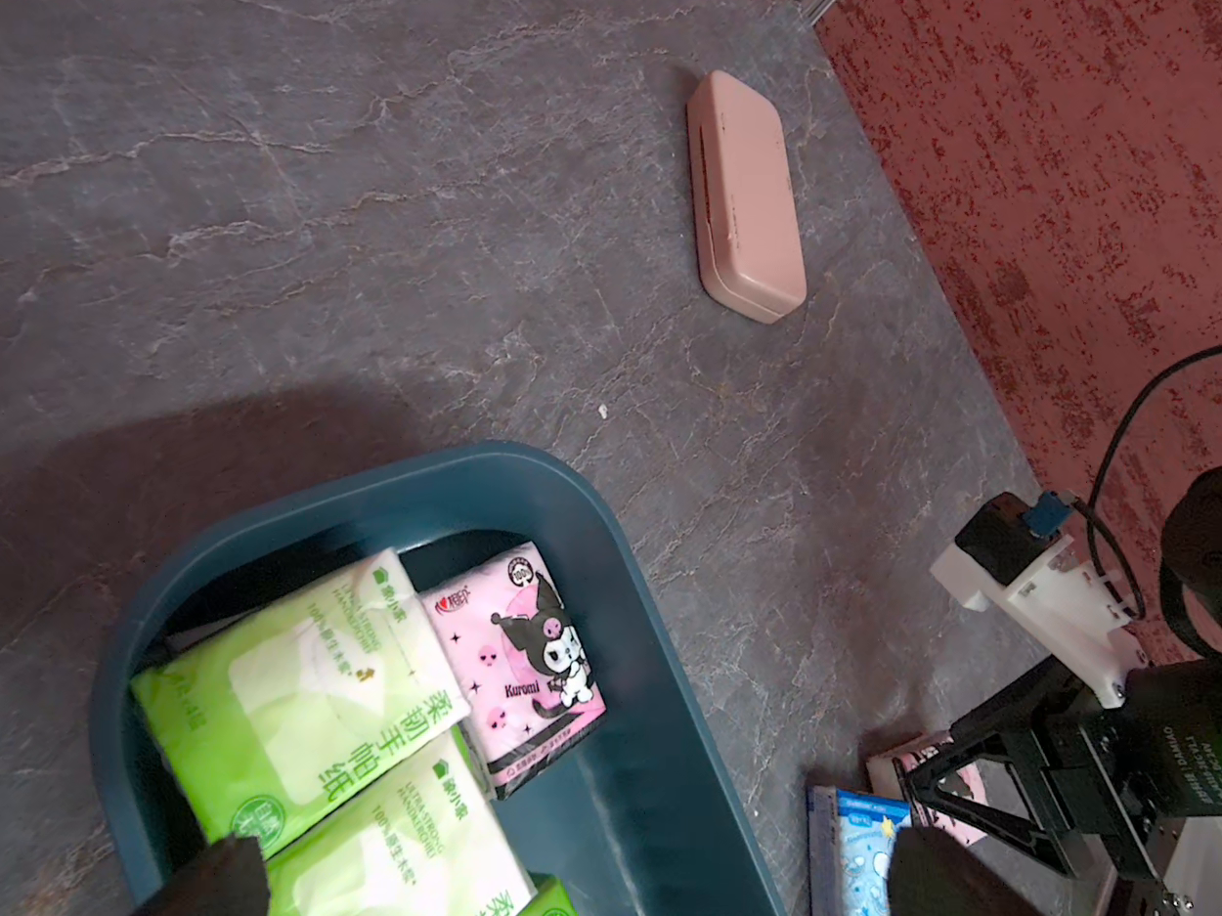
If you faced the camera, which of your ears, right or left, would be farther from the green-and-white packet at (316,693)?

left

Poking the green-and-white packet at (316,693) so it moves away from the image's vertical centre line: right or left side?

right

